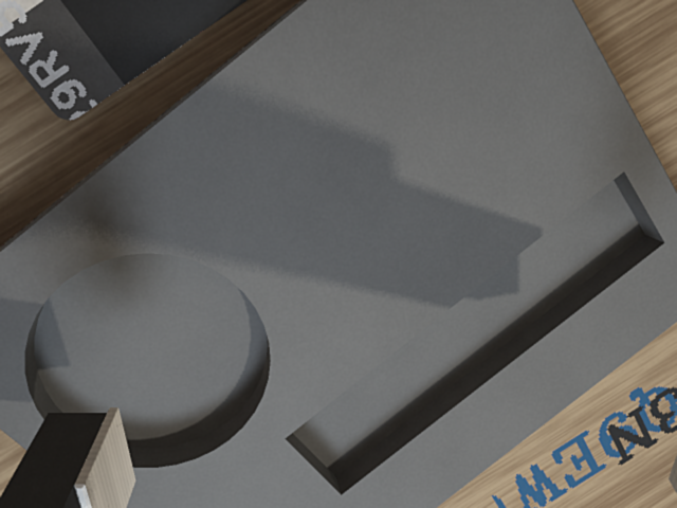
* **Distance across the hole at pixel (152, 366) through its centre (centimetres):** 4.9 centimeters
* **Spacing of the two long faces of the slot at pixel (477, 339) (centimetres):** 2.1 centimeters
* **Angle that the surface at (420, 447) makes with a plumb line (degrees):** 90 degrees
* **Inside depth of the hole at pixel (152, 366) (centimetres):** 0.8 centimeters
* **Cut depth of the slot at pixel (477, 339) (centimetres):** 0.7 centimeters
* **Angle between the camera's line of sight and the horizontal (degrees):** 69 degrees
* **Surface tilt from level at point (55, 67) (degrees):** 0 degrees
